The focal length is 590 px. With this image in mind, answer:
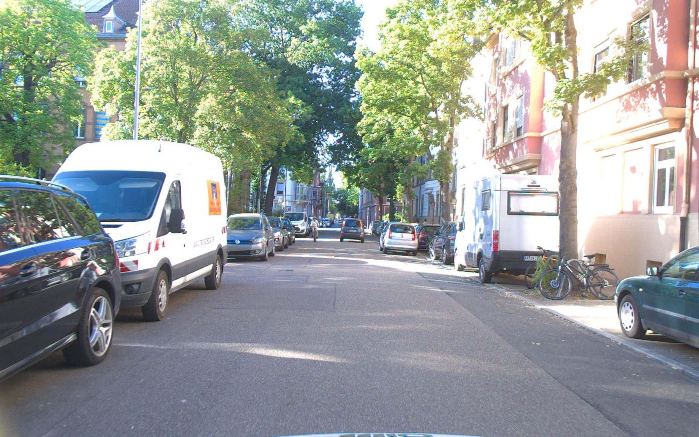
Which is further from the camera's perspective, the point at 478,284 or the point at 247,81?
the point at 247,81

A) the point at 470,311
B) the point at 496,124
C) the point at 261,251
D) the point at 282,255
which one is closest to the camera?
the point at 470,311

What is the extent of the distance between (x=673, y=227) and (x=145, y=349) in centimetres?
1265

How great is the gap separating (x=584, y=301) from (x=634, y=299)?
3.85 meters

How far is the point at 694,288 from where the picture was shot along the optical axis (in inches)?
284

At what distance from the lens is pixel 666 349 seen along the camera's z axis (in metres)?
7.88

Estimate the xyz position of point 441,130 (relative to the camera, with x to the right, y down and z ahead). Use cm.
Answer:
(401, -373, 2728)

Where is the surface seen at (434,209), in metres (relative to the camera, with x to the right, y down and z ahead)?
(6.70, -0.47, 49.43)

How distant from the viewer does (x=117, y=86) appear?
2493 cm

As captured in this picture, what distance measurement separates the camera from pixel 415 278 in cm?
1587

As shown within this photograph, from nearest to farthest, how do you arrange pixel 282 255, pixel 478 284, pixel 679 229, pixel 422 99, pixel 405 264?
pixel 679 229, pixel 478 284, pixel 405 264, pixel 282 255, pixel 422 99

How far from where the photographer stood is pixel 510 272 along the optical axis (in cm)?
1670

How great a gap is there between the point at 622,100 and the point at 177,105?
57.1 feet

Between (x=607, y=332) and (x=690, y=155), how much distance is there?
6678 millimetres

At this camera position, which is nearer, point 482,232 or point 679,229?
point 679,229

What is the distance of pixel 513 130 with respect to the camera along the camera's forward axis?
25995mm

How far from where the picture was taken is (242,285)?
499 inches

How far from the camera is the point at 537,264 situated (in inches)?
570

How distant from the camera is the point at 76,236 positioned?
5.73 meters

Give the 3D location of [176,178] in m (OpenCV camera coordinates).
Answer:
(-2.82, -0.55, 9.24)

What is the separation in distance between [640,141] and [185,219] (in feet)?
41.8

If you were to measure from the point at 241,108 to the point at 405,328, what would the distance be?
1869cm

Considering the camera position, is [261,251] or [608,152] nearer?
[608,152]
